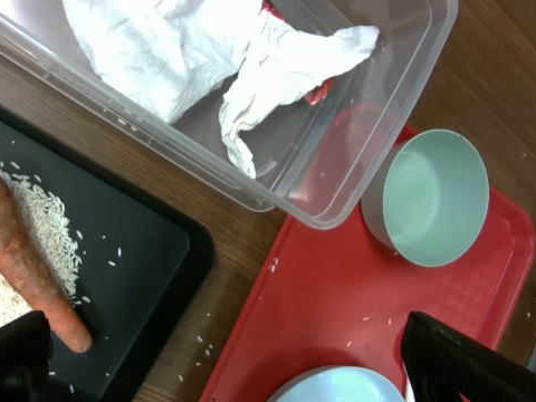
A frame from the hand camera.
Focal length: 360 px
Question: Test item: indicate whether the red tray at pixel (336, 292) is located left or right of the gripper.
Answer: right

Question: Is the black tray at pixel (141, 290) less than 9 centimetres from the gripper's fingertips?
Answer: No

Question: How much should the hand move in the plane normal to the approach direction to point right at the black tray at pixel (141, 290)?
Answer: Left 7.0 centimetres / down 11.8 centimetres

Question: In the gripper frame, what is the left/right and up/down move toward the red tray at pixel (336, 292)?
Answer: Right 10.1 centimetres / down 15.4 centimetres

